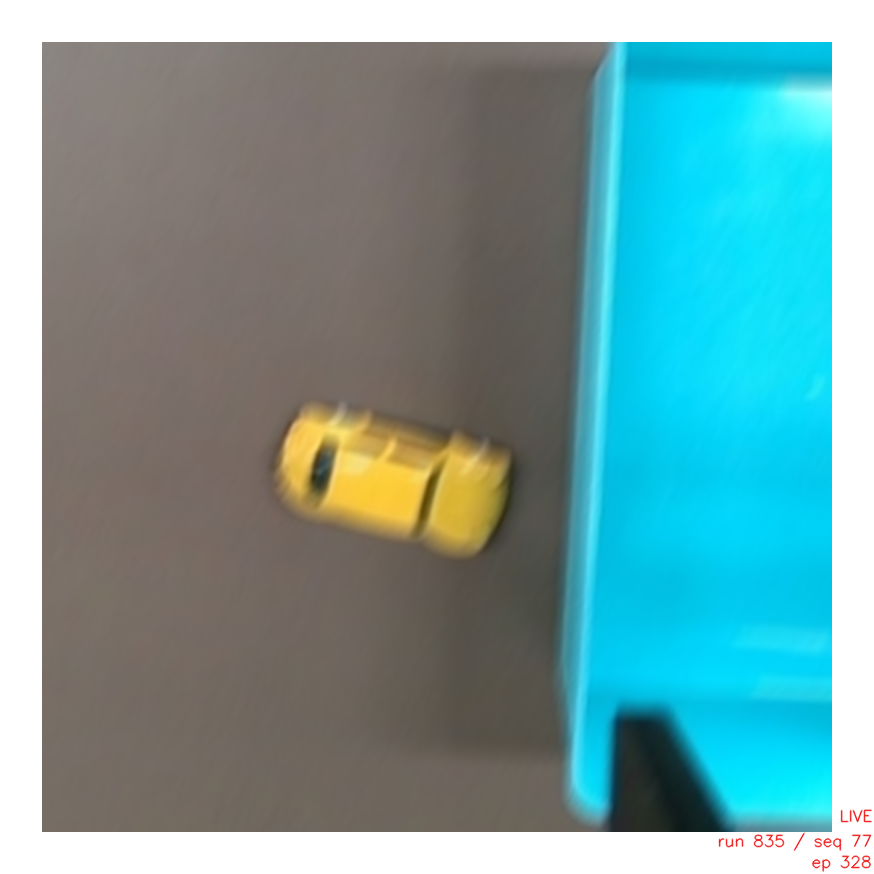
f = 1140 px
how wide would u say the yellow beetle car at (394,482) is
4.5 cm
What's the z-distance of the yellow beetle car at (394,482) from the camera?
50.9 cm
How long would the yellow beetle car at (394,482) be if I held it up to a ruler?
10.6 cm
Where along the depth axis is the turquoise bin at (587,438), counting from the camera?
45.2 cm
